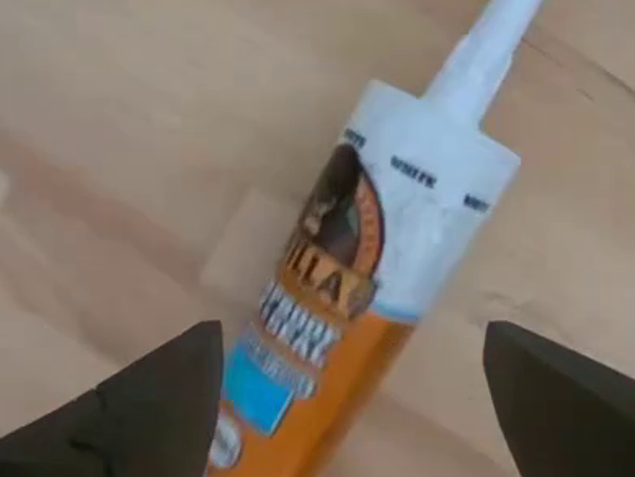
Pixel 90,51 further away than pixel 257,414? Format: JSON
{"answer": true}
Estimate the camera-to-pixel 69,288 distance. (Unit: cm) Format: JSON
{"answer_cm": 20}
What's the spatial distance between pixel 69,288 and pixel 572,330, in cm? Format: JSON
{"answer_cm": 19}
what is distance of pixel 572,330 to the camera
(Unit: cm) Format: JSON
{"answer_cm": 19}
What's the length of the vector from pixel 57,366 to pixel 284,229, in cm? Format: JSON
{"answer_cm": 11}
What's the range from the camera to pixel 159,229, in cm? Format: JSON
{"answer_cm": 19}
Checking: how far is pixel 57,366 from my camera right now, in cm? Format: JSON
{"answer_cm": 21}
